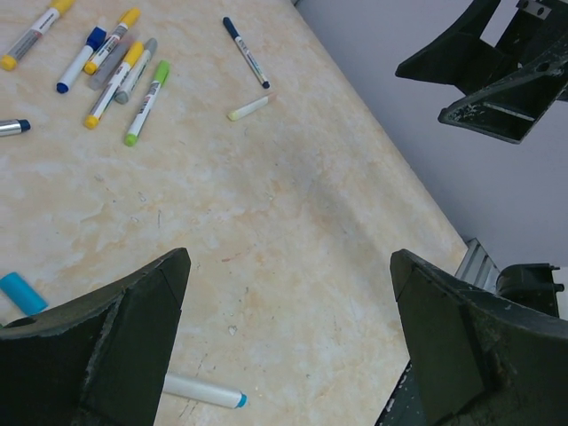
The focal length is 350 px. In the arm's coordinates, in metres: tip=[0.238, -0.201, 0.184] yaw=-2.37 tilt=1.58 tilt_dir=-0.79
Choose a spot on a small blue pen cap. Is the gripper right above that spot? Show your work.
Small blue pen cap: pixel (16, 288)
Spot straight below the gripper: (162, 362)
Offset right in the image ≈ -0.106 m
Offset up in the image ≈ 0.020 m
Image right, in the arm's axes = (cos(yaw), sin(yaw)) = (cos(-2.37), sin(-2.37)) = (-0.717, -0.697)
Image up, in the arm's axes = (-sin(yaw), cos(yaw)) = (0.697, -0.717)
Move = offset right · image right + offset up · image up = -0.106 · (-0.717, -0.697) + 0.020 · (0.697, -0.717) = (0.090, 0.060) m
New position = tip + move = (0.238, -0.201) + (0.090, 0.060) = (0.328, -0.141) m
Length of the move = √(0.090² + 0.060²) = 0.108 m
Lined up (within 0.02 m)? 0.108 ≥ 0.02, so no
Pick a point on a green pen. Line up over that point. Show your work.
Green pen: pixel (162, 71)
Spot straight below the gripper: (162, 362)
Offset right in the image ≈ -0.087 m
Offset up in the image ≈ 0.304 m
Image right, in the arm's axes = (cos(yaw), sin(yaw)) = (cos(-2.37), sin(-2.37)) = (-0.717, -0.697)
Image up, in the arm's axes = (-sin(yaw), cos(yaw)) = (0.697, -0.717)
Move = offset right · image right + offset up · image up = -0.087 · (-0.717, -0.697) + 0.304 · (0.697, -0.717) = (0.274, -0.157) m
New position = tip + move = (0.238, -0.201) + (0.274, -0.157) = (0.512, -0.358) m
Length of the move = √(0.274² + (-0.157)²) = 0.316 m
Lined up to begin with (within 0.02 m)? 0.316 ≥ 0.02, so no
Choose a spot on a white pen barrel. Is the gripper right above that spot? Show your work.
White pen barrel: pixel (192, 388)
Spot straight below the gripper: (162, 362)
Offset right in the image ≈ 0.026 m
Offset up in the image ≈ -0.014 m
Image right, in the arm's axes = (cos(yaw), sin(yaw)) = (cos(-2.37), sin(-2.37)) = (-0.717, -0.697)
Image up, in the arm's axes = (-sin(yaw), cos(yaw)) = (0.697, -0.717)
Move = offset right · image right + offset up · image up = 0.026 · (-0.717, -0.697) + (-0.014) · (0.697, -0.717) = (-0.028, -0.008) m
New position = tip + move = (0.238, -0.201) + (-0.028, -0.008) = (0.210, -0.209) m
Length of the move = √((-0.028)² + (-0.008)²) = 0.029 m
Lined up (within 0.02 m)? 0.029 ≥ 0.02, so no
